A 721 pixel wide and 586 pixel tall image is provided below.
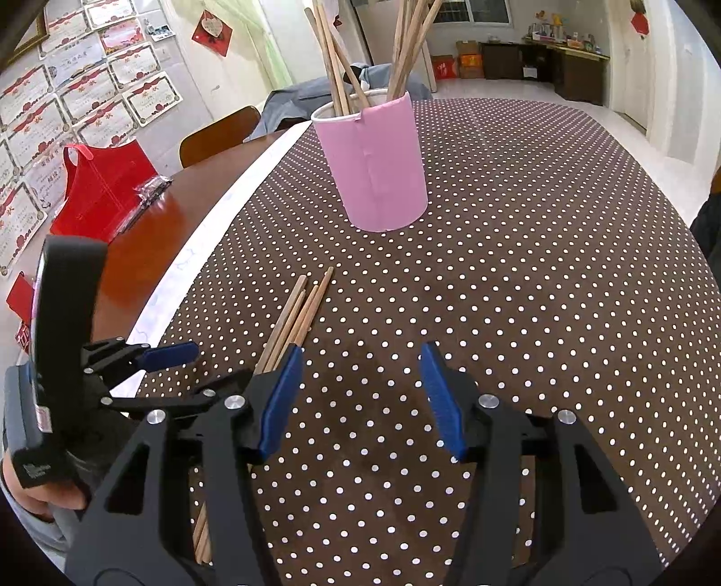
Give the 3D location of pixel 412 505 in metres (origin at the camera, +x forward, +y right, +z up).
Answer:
(0.122, 0.029, -0.121)

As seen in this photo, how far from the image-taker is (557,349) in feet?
0.491

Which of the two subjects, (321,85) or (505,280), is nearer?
(505,280)

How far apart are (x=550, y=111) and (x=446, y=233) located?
41.8 cm

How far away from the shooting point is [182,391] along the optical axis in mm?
208

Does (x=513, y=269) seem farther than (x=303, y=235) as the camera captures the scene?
No

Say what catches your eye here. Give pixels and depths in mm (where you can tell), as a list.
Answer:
- pink cup (376, 167): 202 mm
- table (153, 244): 433 mm
- red bag (103, 185)
- white strip (252, 180): 433 mm

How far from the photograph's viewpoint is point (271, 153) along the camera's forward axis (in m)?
0.499

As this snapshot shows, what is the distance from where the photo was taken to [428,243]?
0.775 ft

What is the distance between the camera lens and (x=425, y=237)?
0.791 feet

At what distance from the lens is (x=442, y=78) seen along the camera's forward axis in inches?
130.69

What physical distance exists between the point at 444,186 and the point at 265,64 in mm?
2619

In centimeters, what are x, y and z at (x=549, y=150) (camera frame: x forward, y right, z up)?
(27.9, 25.9, 19.1)

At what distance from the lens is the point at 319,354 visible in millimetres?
200

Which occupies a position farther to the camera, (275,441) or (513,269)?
(513,269)

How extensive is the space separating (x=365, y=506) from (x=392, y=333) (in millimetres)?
119

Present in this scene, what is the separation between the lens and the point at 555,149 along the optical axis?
27.7 cm

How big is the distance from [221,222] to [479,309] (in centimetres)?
36.9
